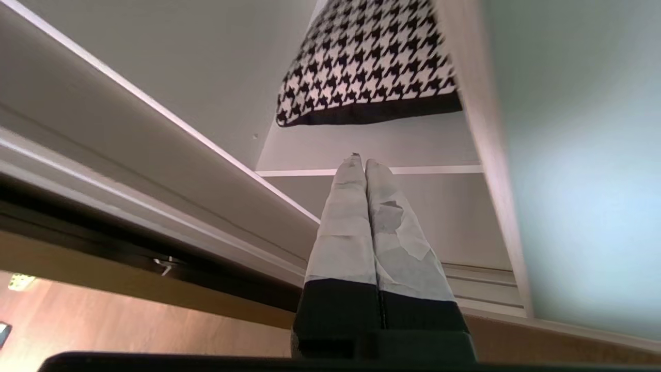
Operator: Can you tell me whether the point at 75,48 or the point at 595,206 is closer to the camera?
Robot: the point at 595,206
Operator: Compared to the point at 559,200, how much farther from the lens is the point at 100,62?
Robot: around 0.107 m
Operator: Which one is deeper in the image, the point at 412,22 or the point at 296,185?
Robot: the point at 296,185
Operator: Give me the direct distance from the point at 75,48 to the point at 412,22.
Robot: around 0.347 m
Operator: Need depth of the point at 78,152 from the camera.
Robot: around 0.352 m
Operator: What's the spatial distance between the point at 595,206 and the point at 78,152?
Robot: around 0.478 m
